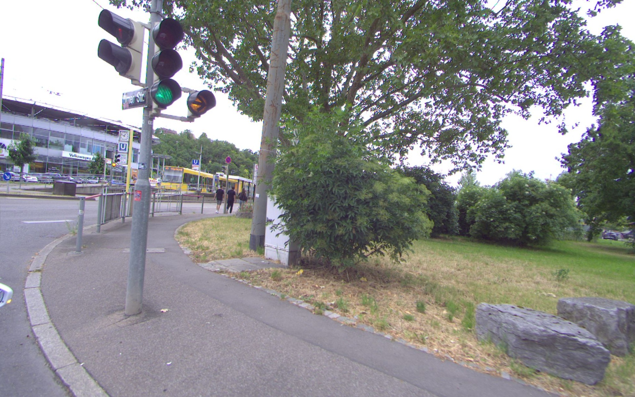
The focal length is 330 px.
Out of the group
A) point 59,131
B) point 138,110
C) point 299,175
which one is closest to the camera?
point 138,110

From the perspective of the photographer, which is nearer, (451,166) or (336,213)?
(336,213)

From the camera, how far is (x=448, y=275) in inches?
294

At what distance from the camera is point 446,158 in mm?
20910

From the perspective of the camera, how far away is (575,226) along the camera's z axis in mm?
16859

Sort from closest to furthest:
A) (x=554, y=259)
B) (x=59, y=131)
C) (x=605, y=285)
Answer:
1. (x=605, y=285)
2. (x=554, y=259)
3. (x=59, y=131)

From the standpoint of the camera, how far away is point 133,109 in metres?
3.52

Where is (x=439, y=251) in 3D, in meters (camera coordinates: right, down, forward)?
(4.25, 1.50, 11.56)

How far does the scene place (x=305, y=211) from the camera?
17.3 feet

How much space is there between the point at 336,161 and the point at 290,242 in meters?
1.75

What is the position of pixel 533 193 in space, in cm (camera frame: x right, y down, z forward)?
(1164, -74, 1771)

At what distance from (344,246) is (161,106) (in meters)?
3.13

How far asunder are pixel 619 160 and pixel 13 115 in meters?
79.6

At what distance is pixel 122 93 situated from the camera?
3525 mm

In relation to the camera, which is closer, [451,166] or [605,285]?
[605,285]

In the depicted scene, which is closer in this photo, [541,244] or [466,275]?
[466,275]

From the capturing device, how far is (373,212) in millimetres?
4959

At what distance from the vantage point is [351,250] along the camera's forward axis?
519 cm

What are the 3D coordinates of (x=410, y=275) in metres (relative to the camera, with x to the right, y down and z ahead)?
(1.95, 1.39, 6.92)

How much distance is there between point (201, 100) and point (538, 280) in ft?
27.6

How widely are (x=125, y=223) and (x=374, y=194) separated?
923 centimetres

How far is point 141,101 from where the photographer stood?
341cm

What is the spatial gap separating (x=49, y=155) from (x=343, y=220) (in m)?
72.8
